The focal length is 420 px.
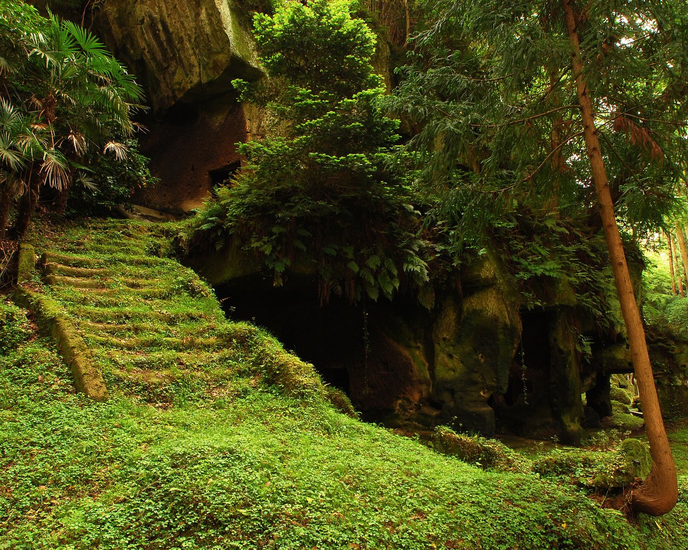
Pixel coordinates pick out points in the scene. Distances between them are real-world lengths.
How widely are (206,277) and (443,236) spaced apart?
5.92m

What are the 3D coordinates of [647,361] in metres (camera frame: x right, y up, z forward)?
(3.41, -0.97, 4.71)

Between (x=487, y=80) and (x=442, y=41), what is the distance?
6353 mm

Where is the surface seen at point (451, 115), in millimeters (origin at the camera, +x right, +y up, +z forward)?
(1568, 2318, 6109)

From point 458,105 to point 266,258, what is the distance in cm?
493

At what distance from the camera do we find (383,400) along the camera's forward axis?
10.7m

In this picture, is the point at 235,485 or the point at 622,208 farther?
the point at 622,208

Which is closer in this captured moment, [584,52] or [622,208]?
[584,52]

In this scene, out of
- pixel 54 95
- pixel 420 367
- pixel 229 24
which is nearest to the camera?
pixel 54 95

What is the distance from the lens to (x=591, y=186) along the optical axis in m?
10.6

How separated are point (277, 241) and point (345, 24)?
15.8 ft

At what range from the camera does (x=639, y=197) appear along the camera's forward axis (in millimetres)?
5520

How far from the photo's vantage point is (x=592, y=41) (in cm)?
484

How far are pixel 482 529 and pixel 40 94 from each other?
1084cm

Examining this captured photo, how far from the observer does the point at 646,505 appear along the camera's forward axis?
4781 millimetres

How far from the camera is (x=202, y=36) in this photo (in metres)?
13.0

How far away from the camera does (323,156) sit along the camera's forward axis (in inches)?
313

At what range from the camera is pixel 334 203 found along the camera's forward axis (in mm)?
9219

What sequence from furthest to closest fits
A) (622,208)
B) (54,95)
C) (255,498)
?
(54,95)
(622,208)
(255,498)

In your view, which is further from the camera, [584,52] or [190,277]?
[190,277]

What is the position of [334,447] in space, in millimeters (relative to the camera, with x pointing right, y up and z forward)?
(-127, -2205, 5375)

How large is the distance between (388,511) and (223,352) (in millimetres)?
4079

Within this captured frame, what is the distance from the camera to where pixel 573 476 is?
18.5 feet
